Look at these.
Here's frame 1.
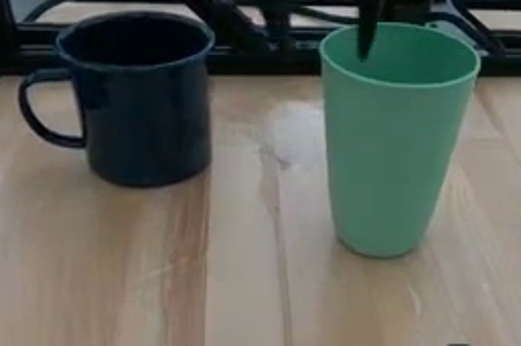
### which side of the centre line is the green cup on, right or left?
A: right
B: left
A

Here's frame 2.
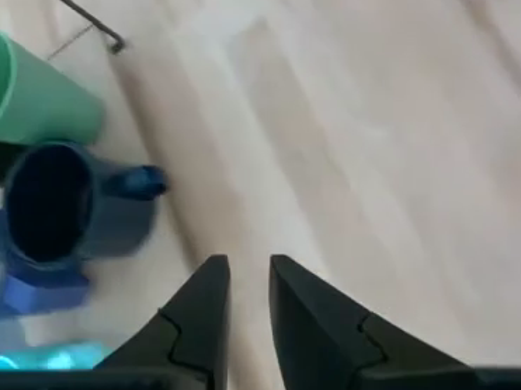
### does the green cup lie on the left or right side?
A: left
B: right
A

